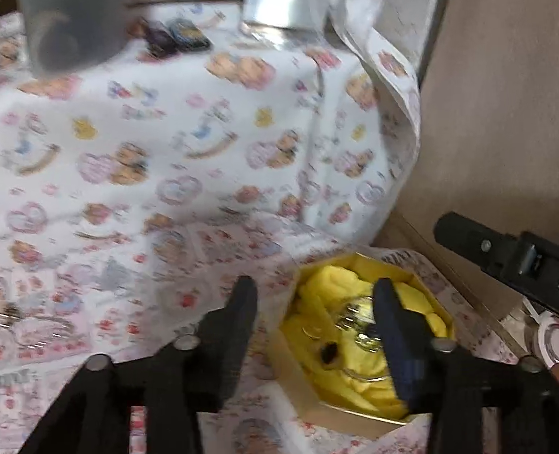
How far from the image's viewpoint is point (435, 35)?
0.728ft

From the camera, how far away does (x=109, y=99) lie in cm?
15.7

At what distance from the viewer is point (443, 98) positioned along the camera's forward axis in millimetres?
235

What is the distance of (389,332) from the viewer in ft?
0.31

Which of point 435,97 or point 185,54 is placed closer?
point 185,54

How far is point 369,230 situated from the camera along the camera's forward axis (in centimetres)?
37.0

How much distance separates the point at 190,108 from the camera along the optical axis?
0.19 meters

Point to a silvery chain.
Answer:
(35, 324)

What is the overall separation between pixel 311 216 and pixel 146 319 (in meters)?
0.17

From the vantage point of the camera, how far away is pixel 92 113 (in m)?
0.16

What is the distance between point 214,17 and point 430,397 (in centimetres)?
30.6

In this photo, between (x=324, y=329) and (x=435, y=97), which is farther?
(x=435, y=97)

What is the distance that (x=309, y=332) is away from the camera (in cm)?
18.2

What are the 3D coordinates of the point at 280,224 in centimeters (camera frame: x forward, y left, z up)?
(28.6, 0.0, 0.2)

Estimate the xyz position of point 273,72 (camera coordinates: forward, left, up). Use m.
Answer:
(0.196, 0.006, 0.106)

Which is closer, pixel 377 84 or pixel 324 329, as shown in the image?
pixel 324 329

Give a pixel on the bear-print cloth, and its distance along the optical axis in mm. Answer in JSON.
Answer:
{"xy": [162, 130], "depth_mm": 188}

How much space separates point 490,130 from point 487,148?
16mm
